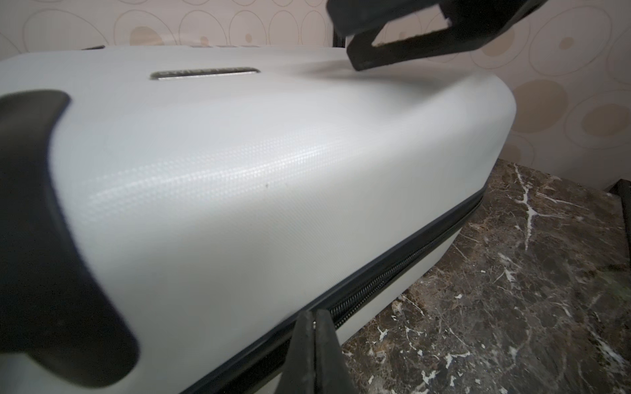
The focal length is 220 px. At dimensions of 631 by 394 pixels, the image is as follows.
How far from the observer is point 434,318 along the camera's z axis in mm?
247

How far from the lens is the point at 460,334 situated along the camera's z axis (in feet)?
0.772

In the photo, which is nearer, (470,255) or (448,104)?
(448,104)

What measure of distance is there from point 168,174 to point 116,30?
1.734 feet

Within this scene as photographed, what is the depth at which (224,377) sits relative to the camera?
9.0 centimetres

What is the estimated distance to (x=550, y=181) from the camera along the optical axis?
448 mm

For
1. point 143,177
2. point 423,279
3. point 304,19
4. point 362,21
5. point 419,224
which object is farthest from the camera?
point 304,19

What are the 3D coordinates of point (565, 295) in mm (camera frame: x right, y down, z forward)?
(298, 110, 269)

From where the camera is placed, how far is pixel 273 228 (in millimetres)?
81

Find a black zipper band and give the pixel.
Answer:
[394, 273]

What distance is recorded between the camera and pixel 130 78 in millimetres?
113

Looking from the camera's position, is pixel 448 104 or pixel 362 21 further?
pixel 448 104

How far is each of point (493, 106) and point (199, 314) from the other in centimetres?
21.5

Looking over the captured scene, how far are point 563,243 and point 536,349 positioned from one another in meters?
0.190

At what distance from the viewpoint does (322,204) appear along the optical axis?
0.297ft

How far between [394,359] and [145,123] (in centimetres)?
26.0

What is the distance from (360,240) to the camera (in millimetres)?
115

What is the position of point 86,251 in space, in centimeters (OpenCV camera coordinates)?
(-5.6, 1.2, 5.5)
